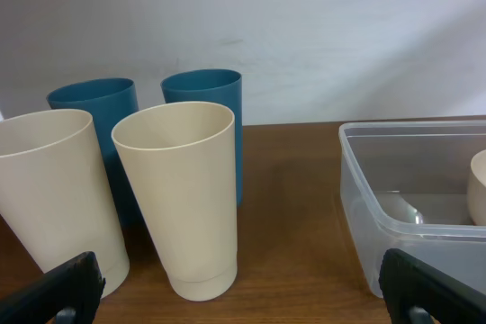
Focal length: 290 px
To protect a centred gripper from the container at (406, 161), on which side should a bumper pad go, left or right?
Right
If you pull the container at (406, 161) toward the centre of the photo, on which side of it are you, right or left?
Left
